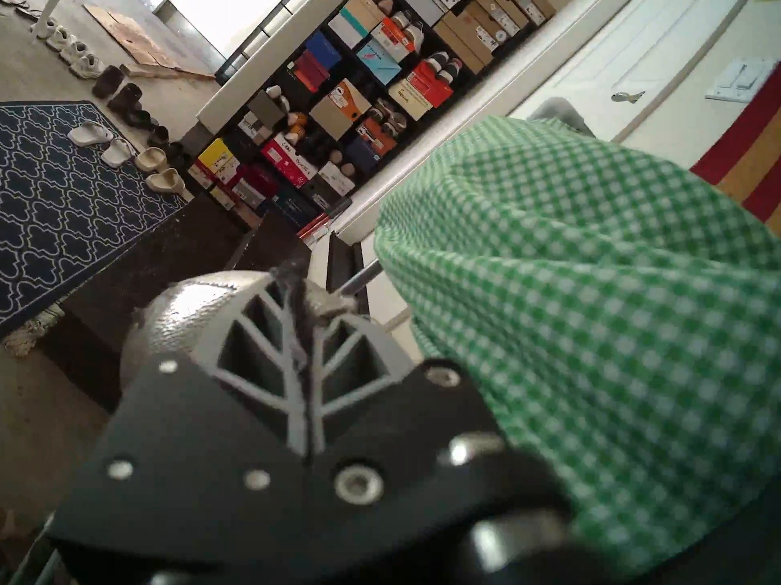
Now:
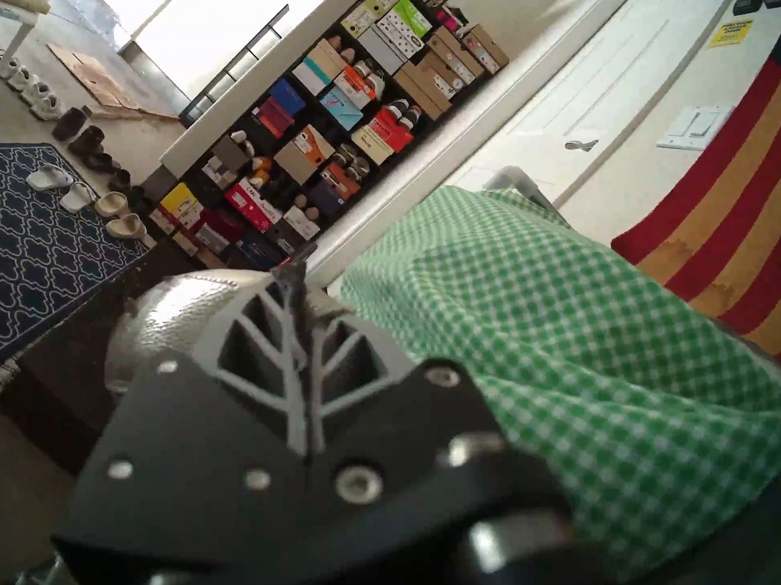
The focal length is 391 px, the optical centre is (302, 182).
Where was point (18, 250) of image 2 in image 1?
[61, 202]
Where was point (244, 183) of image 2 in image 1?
[280, 138]
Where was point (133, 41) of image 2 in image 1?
[168, 0]
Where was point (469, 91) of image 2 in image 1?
[513, 43]
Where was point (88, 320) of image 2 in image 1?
[130, 267]
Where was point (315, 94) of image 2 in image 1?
[351, 47]
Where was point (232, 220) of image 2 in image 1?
[268, 176]
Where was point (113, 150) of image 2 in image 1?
[151, 107]
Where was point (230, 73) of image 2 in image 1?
[264, 30]
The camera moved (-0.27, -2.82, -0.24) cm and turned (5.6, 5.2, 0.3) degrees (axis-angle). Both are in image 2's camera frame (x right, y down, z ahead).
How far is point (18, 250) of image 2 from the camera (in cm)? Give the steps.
Same point in image 1: (61, 202)
Lens distortion: too large to triangulate
Estimated depth ≈ 114.7 cm
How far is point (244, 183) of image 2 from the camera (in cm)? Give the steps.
Same point in image 1: (280, 138)
Lens distortion: small
Corrected for the turn = (280, 138) rotated by (-5.6, -5.2, -0.3) degrees = (244, 176)
Shift in y = 176 − 183 = -7 px, too small to triangulate
Estimated depth ≈ 192.5 cm
